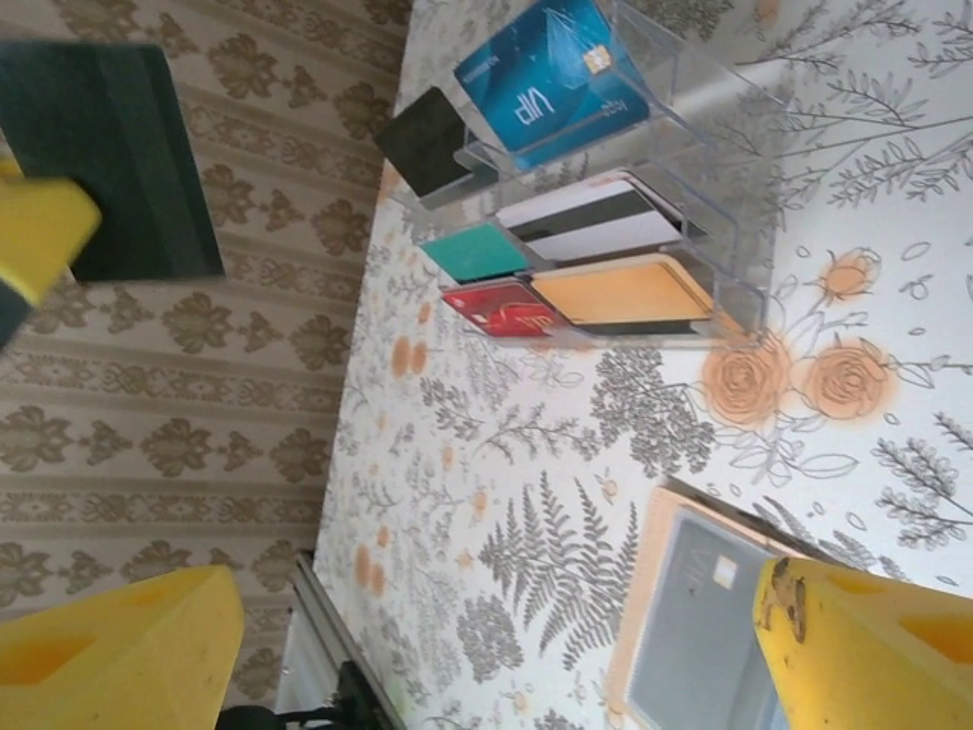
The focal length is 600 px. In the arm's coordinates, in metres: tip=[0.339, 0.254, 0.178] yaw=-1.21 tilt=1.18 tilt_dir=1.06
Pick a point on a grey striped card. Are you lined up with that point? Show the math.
Grey striped card: at (593, 221)
Going straight down, the gripper lands at: (955, 575)
Offset right in the image ≈ -0.072 m
Offset up in the image ≈ 0.141 m
Image right, in the arm's axes = (cos(yaw), sin(yaw)) = (cos(-1.21), sin(-1.21)) = (0.353, -0.936)
Image up, in the arm's axes = (-sin(yaw), cos(yaw)) = (0.936, 0.353)
Move = offset right * image right + offset up * image up = -0.072 * (0.353, -0.936) + 0.141 * (0.936, 0.353) = (0.107, 0.117) m
Target = tip + move = (0.339, 0.254) + (0.107, 0.117) = (0.446, 0.371) m
Distance to move = sqrt(0.107^2 + 0.117^2) = 0.159 m
Lined up (within 0.02 m)? 0.159 >= 0.02, so no
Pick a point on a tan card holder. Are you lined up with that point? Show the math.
Tan card holder: at (700, 624)
Going straight down, the gripper lands at: (955, 575)
Offset right in the image ≈ -0.090 m
Offset up in the image ≈ -0.016 m
Image right, in the arm's axes = (cos(yaw), sin(yaw)) = (cos(-1.21), sin(-1.21)) = (0.353, -0.936)
Image up, in the arm's axes = (-sin(yaw), cos(yaw)) = (0.936, 0.353)
Move = offset right * image right + offset up * image up = -0.090 * (0.353, -0.936) + (-0.016) * (0.936, 0.353) = (-0.047, 0.079) m
Target = tip + move = (0.339, 0.254) + (-0.047, 0.079) = (0.292, 0.333) m
Distance to move = sqrt((-0.047)^2 + 0.079^2) = 0.092 m
Lined up (within 0.02 m)? 0.092 >= 0.02, so no
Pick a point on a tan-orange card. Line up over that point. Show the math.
Tan-orange card: at (624, 291)
Going straight down, the gripper lands at: (955, 575)
Offset right in the image ≈ -0.078 m
Offset up in the image ≈ 0.117 m
Image right, in the arm's axes = (cos(yaw), sin(yaw)) = (cos(-1.21), sin(-1.21)) = (0.353, -0.936)
Image up, in the arm's axes = (-sin(yaw), cos(yaw)) = (0.936, 0.353)
Move = offset right * image right + offset up * image up = -0.078 * (0.353, -0.936) + 0.117 * (0.936, 0.353) = (0.082, 0.114) m
Target = tip + move = (0.339, 0.254) + (0.082, 0.114) = (0.421, 0.368) m
Distance to move = sqrt(0.082^2 + 0.114^2) = 0.140 m
Lined up before moving (within 0.02 m)? 0.140 >= 0.02, so no
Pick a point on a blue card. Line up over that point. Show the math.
Blue card: at (555, 78)
Going straight down, the gripper lands at: (955, 575)
Offset right in the image ≈ -0.050 m
Offset up in the image ≈ 0.184 m
Image right, in the arm's axes = (cos(yaw), sin(yaw)) = (cos(-1.21), sin(-1.21)) = (0.353, -0.936)
Image up, in the arm's axes = (-sin(yaw), cos(yaw)) = (0.936, 0.353)
Move = offset right * image right + offset up * image up = -0.050 * (0.353, -0.936) + 0.184 * (0.936, 0.353) = (0.155, 0.112) m
Target = tip + move = (0.339, 0.254) + (0.155, 0.112) = (0.494, 0.366) m
Distance to move = sqrt(0.155^2 + 0.112^2) = 0.191 m
Lined up before moving (within 0.02 m)? 0.191 >= 0.02, so no
